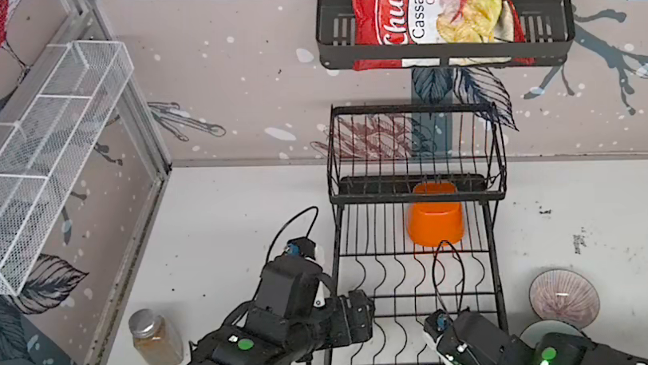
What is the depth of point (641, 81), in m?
1.141
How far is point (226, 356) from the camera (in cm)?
58.6
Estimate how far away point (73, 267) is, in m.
0.976
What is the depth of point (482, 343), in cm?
62.7
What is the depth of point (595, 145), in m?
1.266
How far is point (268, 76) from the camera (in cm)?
112.6
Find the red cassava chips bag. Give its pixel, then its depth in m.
(412, 9), 0.888 m
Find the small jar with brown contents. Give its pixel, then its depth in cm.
(152, 337), 87.2 cm
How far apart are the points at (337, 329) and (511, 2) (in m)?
0.550
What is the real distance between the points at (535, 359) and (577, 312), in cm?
39.4
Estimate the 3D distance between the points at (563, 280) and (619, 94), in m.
0.426
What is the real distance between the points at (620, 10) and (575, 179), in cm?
34.6
